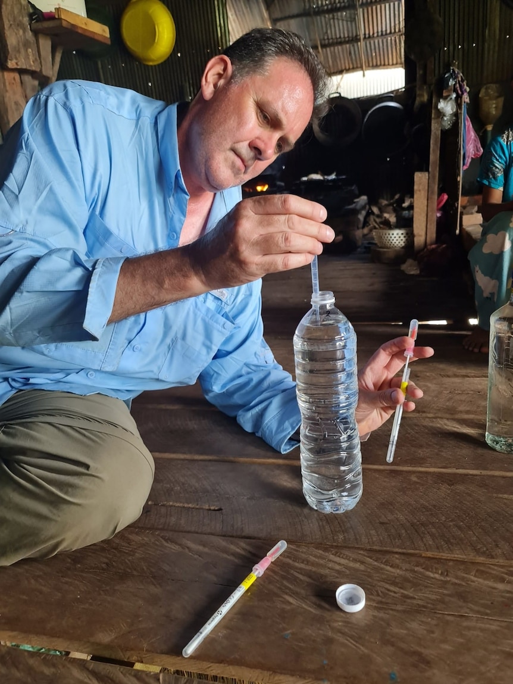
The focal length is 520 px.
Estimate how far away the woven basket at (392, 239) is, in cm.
408.2
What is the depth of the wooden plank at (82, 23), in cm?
319.1
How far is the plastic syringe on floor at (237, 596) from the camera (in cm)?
92.5
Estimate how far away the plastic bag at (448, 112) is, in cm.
388.9
